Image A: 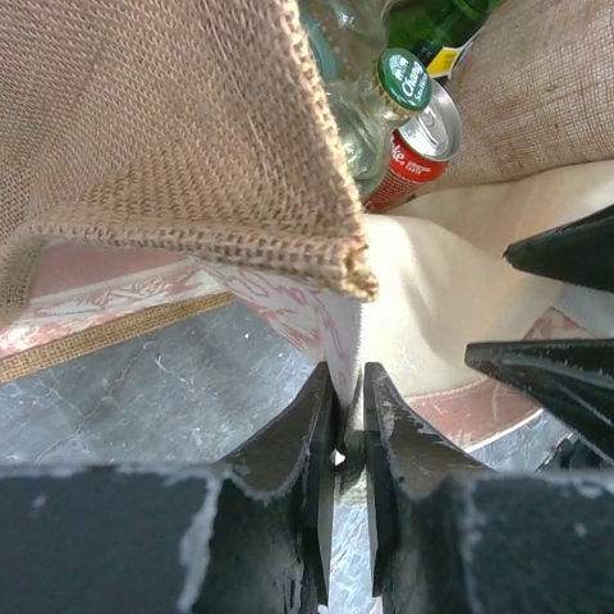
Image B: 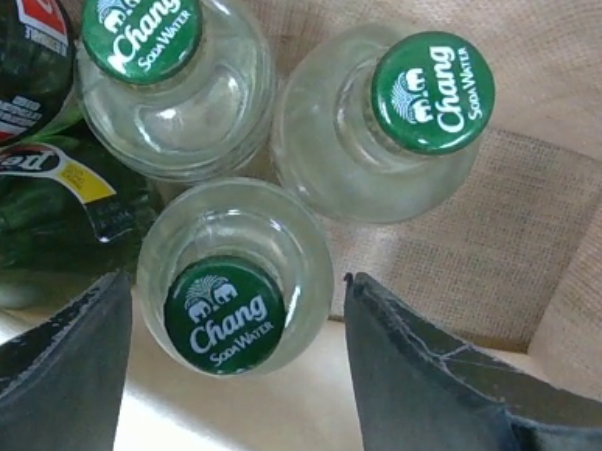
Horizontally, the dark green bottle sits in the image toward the left.
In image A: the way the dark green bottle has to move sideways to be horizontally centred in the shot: left.
